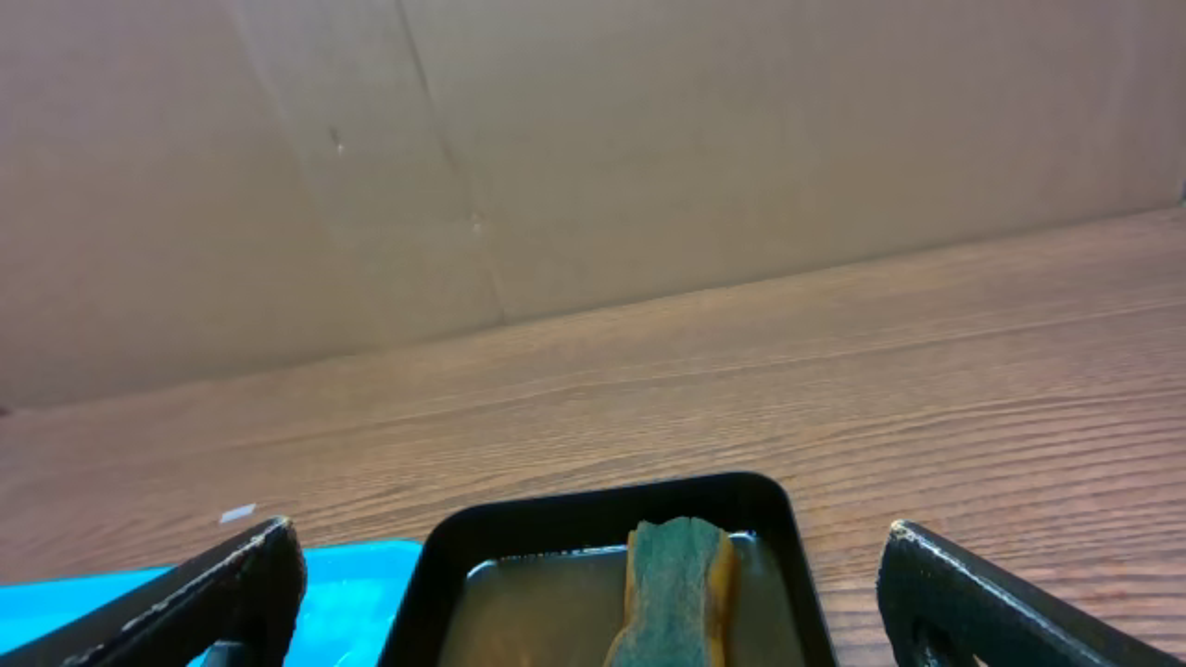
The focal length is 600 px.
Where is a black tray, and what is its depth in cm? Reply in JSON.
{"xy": [575, 521], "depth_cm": 32.7}
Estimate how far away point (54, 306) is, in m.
0.703
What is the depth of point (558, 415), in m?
0.475
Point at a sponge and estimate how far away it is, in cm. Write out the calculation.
Position in the image: (681, 549)
Edge pixels: (627, 589), (726, 600)
Span in the image = sqrt((726 - 627)^2 + (600 - 589)^2) = 100 px
Physical span: about 4.5 cm
Distance = focal length * physical span / span in the image = 600 * 4.5 / 100 = 27.0 cm
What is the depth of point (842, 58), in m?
0.515
